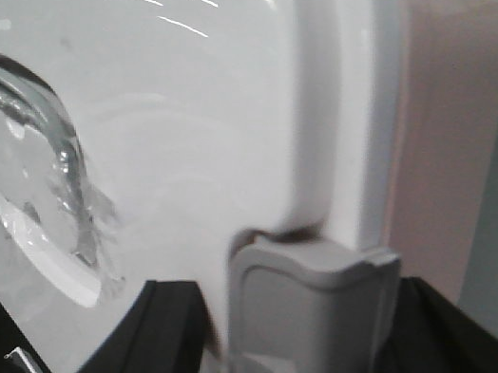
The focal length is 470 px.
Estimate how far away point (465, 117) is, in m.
0.091
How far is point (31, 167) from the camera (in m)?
0.175
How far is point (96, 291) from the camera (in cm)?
17.5
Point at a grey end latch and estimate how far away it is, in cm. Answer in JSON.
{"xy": [306, 331], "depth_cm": 8.3}
